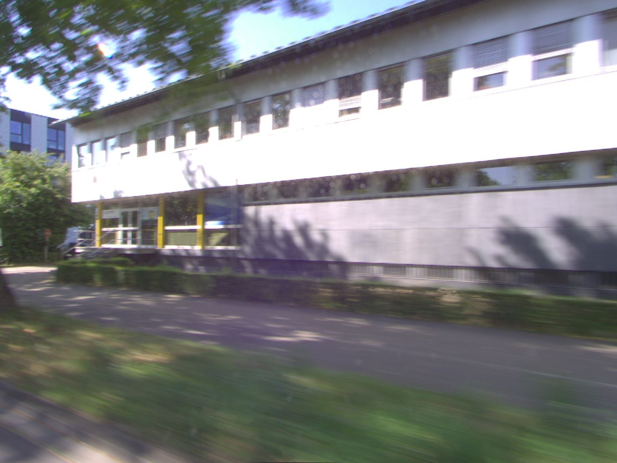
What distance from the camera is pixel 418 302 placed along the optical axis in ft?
25.3

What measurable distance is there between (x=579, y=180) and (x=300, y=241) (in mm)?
9054

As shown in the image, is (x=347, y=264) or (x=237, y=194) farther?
(x=237, y=194)

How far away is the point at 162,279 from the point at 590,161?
41.3ft

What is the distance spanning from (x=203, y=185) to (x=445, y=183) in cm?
1051

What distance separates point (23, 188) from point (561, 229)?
30368 mm

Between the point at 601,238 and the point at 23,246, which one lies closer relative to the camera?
the point at 601,238

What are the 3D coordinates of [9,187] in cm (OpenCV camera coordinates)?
(-2038, -289, 2499)

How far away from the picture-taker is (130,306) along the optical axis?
9.04 m

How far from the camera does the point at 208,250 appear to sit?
17.8 m

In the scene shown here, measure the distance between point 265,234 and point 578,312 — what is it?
11.6 meters

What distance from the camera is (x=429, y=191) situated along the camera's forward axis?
41.6 ft

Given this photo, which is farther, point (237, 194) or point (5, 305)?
point (237, 194)

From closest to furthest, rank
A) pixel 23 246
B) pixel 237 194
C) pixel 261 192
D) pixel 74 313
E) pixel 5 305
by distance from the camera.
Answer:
pixel 5 305, pixel 74 313, pixel 237 194, pixel 261 192, pixel 23 246

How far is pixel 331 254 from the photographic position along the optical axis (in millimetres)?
14407

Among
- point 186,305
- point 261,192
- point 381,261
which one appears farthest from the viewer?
point 261,192

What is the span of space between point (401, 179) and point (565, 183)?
545 cm

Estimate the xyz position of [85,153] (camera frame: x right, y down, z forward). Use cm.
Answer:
(-1425, -476, 2360)

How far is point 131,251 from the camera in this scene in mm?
19044

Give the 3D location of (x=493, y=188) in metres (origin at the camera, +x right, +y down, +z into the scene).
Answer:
(5.58, -1.24, 11.73)

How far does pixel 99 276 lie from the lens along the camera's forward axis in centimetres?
1339

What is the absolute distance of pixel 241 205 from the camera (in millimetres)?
17243

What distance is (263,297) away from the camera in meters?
9.79
